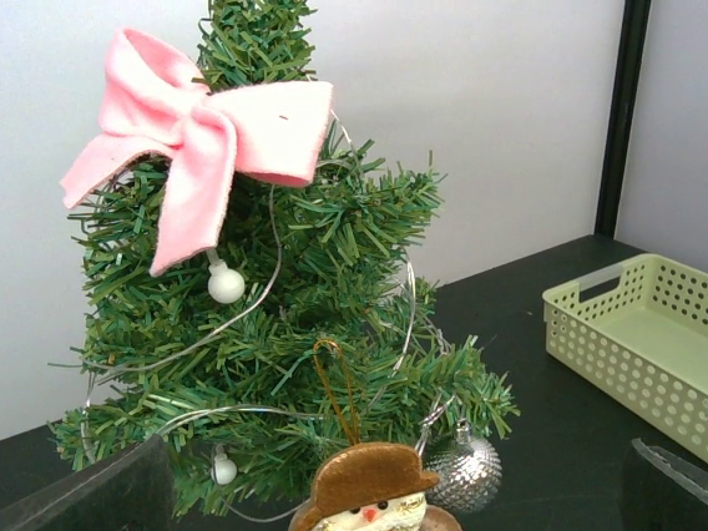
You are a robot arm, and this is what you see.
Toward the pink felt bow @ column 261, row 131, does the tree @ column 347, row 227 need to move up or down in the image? up
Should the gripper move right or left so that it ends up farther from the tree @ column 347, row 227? right
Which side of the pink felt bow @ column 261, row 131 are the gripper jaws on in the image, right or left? right
